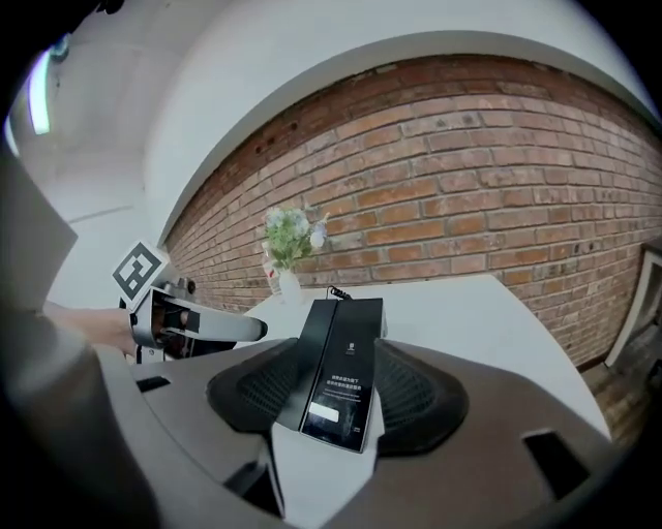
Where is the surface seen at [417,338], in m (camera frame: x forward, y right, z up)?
(0.256, 0.160, -0.139)

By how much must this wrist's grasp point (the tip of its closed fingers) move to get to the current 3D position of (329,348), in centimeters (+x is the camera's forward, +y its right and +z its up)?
(8.6, 0.4, -5.9)

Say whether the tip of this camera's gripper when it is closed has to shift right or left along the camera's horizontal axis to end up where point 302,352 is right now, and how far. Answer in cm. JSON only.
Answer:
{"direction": "left", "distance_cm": 3.4}

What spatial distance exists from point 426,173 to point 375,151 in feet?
0.516

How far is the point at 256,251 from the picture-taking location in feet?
2.361

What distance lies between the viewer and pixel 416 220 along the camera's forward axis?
40.7cm

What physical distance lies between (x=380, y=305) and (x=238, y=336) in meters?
0.181

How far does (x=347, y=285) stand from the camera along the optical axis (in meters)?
0.562

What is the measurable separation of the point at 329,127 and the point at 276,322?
2.102 ft

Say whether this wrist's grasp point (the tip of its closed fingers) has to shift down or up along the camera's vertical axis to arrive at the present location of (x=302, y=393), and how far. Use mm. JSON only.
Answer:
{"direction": "down", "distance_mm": 103}

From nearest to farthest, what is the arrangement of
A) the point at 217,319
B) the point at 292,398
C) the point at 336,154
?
the point at 217,319
the point at 292,398
the point at 336,154

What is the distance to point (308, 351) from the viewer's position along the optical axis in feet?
0.649

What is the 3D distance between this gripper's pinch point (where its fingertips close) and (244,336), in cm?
8.8

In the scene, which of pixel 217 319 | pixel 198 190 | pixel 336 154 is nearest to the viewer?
pixel 217 319

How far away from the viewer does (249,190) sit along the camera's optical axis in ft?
2.062

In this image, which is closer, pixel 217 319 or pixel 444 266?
pixel 217 319

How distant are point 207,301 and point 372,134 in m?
1.763

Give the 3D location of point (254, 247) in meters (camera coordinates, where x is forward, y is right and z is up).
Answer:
(0.715, -0.374, 0.082)

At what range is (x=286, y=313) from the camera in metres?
0.476

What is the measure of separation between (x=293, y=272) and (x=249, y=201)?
0.430 metres

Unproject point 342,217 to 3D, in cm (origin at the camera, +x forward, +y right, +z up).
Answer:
(49.5, 3.6, 15.2)

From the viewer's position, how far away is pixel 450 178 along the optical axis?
33.1 cm

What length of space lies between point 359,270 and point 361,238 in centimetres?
10.9

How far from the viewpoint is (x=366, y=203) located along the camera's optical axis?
448mm

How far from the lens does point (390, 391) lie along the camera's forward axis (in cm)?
7.2

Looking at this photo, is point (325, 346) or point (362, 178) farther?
point (362, 178)

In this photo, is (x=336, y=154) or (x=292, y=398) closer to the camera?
(x=292, y=398)
